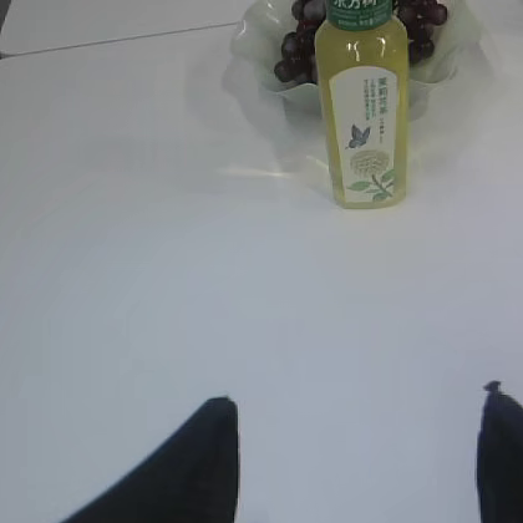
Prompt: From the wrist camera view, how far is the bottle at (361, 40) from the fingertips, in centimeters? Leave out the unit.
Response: 31.6

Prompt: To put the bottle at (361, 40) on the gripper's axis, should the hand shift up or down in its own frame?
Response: up

